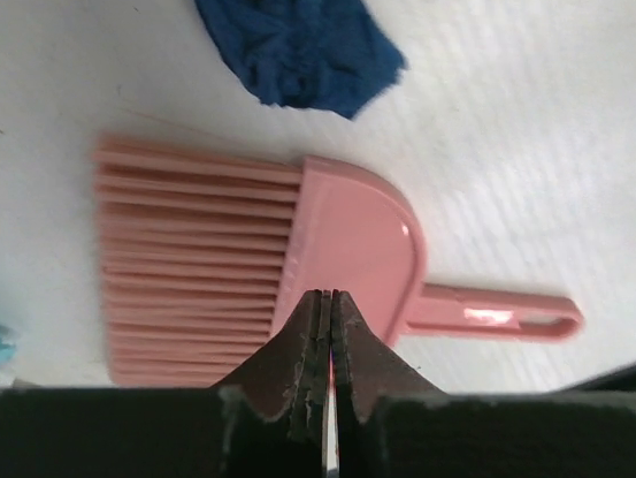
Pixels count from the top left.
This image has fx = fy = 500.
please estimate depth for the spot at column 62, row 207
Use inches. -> 6.5 inches
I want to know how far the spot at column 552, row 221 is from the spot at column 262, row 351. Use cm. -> 13.2 centimeters
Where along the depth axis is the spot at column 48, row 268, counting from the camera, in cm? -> 18.0 centimeters
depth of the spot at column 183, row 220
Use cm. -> 16.2 centimeters
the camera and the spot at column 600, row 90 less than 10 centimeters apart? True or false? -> false
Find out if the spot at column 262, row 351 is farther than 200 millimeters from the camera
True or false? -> false
